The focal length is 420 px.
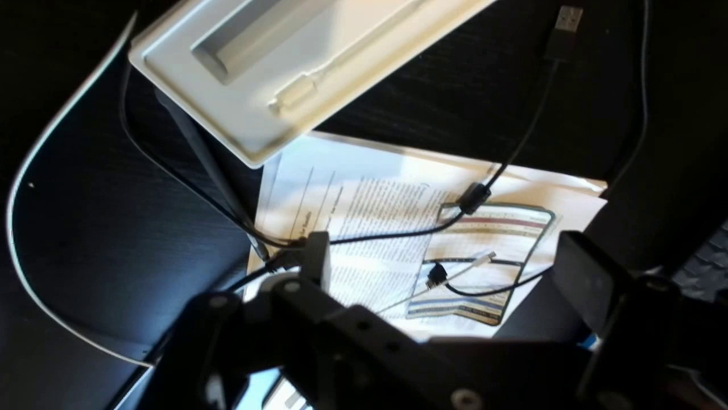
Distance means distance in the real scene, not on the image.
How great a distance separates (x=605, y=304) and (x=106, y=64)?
260 mm

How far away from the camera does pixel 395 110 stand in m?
0.28

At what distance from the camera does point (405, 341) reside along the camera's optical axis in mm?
87

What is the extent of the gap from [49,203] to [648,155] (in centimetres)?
45.1

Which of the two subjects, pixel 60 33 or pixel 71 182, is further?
pixel 71 182

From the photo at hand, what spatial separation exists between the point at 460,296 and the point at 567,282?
27.7cm

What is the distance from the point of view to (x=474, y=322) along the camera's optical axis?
45.5 cm

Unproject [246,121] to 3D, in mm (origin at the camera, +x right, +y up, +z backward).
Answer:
(-72, 50, -248)

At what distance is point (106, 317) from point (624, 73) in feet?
1.48

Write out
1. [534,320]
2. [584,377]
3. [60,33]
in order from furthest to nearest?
[534,320] > [60,33] > [584,377]

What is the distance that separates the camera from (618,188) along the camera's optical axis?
36.4cm

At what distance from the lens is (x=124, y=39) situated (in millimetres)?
221

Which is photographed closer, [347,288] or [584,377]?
[584,377]

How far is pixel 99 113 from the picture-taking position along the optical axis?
24.5 cm

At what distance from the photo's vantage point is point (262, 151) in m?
0.26

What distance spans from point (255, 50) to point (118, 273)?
218mm

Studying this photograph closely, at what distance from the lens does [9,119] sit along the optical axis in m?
0.24

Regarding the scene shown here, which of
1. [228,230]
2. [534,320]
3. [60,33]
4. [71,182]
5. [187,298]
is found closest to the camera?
[60,33]

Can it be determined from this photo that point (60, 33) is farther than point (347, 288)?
No

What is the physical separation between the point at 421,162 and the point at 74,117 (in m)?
0.22

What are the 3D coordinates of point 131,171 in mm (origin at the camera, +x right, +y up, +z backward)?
(-154, 23, -273)

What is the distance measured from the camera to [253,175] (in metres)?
0.29

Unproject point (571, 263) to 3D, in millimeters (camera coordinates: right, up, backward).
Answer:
(73, -21, -149)
